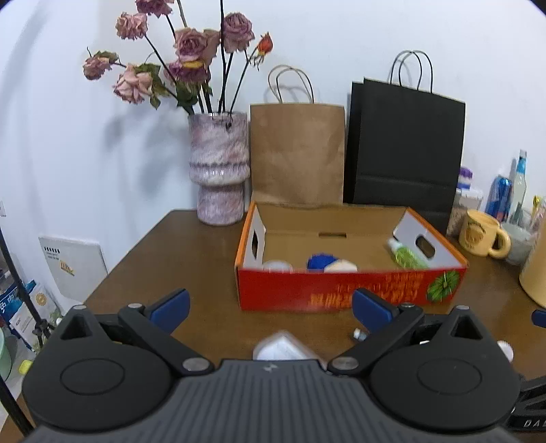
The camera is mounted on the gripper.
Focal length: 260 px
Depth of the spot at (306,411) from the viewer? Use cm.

Around 4.3 centimetres

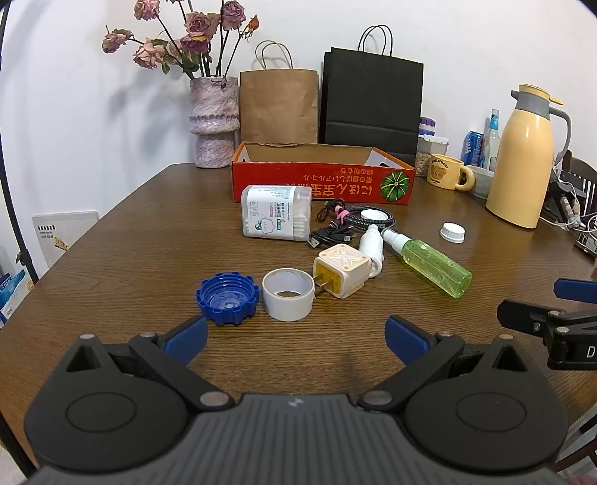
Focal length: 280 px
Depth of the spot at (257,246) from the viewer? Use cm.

Around 34.1 centimetres

